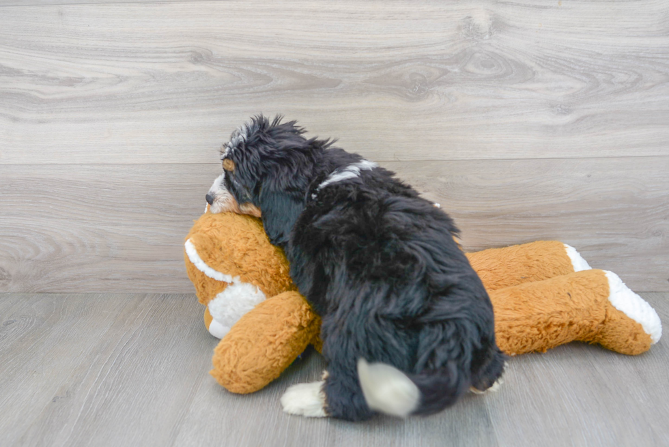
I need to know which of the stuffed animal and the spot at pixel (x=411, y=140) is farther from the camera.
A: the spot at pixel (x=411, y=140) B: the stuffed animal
A
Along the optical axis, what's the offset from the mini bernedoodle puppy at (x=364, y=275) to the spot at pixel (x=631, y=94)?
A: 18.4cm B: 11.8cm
A
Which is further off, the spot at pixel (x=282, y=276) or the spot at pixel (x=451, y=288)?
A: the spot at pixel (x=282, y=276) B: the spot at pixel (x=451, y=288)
A
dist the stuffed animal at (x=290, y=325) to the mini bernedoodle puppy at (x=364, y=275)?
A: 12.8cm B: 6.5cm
A
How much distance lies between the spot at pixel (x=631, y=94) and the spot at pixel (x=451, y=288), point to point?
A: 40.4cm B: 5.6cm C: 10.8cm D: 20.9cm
A
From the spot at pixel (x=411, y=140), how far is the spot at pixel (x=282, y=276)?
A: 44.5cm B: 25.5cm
B
